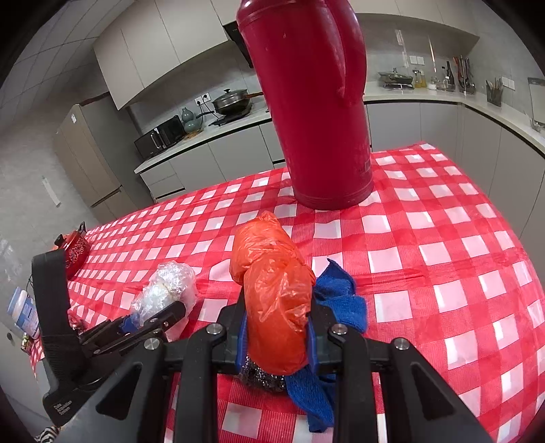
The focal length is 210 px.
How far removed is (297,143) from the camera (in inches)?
9.51

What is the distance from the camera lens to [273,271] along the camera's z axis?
0.337ft

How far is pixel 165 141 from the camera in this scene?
1.666m

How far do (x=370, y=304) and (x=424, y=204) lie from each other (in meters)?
0.170

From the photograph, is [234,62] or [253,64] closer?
[253,64]

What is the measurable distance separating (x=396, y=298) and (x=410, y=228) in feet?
0.318

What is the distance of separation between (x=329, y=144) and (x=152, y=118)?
2.493 m

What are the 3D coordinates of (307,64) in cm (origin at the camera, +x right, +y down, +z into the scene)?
(3.4, -17.5, 16.0)

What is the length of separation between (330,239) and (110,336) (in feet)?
0.883

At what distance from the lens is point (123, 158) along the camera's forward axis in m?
1.669

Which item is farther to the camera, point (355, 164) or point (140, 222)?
point (140, 222)

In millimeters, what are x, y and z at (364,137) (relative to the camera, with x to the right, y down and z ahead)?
(118, -126, 233)

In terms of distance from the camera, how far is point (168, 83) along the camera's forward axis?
1.542m

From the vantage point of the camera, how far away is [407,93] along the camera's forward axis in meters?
1.029

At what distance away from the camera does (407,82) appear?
3.709ft

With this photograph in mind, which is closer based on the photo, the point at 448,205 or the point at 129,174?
the point at 448,205

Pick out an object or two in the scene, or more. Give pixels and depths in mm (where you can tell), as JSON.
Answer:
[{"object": "small red kettle", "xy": [76, 252]}, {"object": "wadded orange plastic bag", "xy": [276, 300], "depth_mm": 92}, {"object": "tall red jug", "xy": [316, 112], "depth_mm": 201}, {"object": "blue cloth", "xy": [340, 300], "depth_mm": 150}]

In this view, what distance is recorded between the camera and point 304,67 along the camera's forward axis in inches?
6.45
